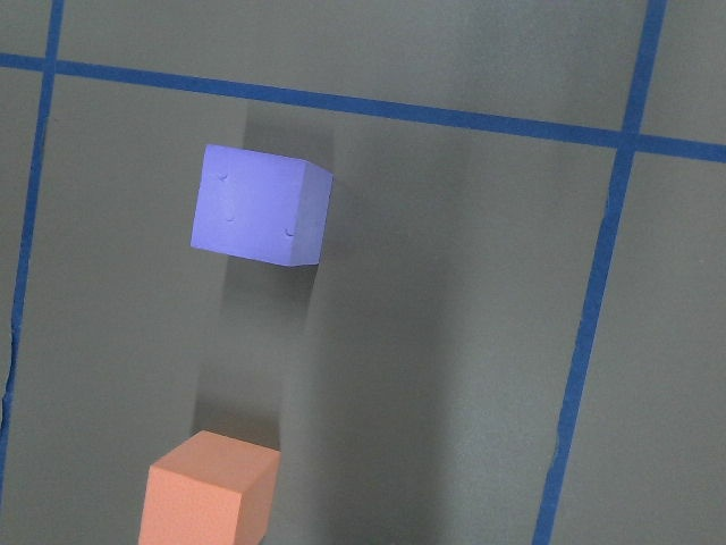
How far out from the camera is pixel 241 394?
14.39 inches

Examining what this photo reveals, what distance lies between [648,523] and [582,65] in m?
0.280

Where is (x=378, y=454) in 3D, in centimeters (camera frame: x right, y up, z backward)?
(1.0, -12.2, -34.8)

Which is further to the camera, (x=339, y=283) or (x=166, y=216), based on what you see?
(x=166, y=216)

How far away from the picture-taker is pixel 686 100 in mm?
302

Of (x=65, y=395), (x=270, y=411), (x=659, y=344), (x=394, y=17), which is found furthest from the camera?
(x=65, y=395)

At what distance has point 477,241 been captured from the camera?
329 millimetres

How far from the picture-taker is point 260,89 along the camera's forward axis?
0.352 metres

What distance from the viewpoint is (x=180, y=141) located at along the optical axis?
366 mm

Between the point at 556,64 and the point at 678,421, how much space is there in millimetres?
226

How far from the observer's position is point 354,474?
0.352 meters

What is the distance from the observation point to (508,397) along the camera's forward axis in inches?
12.98

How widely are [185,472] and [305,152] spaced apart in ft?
0.701

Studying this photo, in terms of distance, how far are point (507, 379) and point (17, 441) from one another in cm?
37.3

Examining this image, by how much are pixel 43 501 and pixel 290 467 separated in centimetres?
20.7

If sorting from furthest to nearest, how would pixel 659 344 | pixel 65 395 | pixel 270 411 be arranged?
pixel 65 395 > pixel 270 411 > pixel 659 344

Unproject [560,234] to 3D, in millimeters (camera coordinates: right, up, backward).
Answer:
(120, 22, -319)

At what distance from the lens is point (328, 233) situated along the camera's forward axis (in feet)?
1.140

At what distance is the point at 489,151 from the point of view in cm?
32.5

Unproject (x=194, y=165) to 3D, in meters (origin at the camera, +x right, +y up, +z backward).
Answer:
(-0.117, 0.073, -0.364)

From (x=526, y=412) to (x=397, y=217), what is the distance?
0.148m

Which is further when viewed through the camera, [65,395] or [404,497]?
[65,395]

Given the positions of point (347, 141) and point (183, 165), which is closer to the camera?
point (347, 141)
